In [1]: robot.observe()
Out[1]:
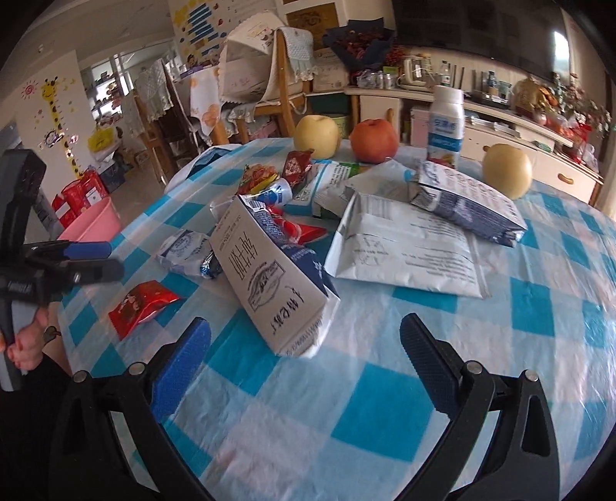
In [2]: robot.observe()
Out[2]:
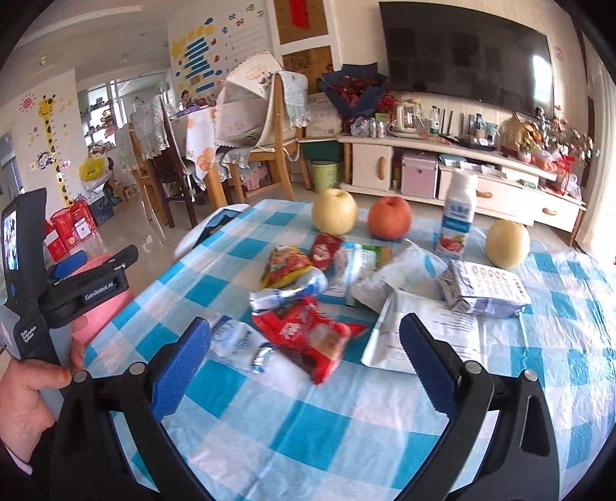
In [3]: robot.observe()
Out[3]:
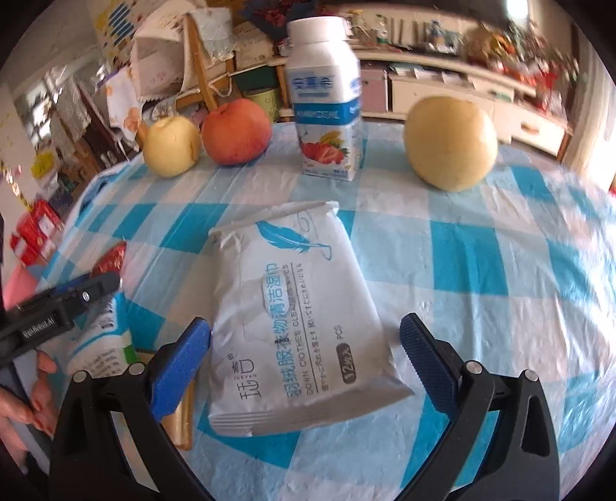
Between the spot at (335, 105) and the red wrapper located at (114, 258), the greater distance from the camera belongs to the red wrapper located at (114, 258).
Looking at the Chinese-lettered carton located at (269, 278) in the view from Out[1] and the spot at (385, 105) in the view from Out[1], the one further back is the spot at (385, 105) in the view from Out[1].
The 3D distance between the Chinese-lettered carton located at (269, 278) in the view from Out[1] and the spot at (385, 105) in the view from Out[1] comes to 1.389 m.
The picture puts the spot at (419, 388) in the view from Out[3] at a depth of 0.093 m.
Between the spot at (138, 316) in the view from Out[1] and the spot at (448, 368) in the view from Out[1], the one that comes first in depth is the spot at (448, 368) in the view from Out[1].
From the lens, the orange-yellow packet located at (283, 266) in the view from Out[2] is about 0.300 m away.
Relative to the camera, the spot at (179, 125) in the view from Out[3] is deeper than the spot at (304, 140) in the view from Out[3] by 0.045 m.
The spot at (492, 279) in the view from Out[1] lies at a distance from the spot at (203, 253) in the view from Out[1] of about 0.273 m.
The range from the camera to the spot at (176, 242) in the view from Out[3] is 0.187 m.
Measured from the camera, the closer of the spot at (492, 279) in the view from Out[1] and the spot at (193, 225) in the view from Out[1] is the spot at (492, 279) in the view from Out[1].
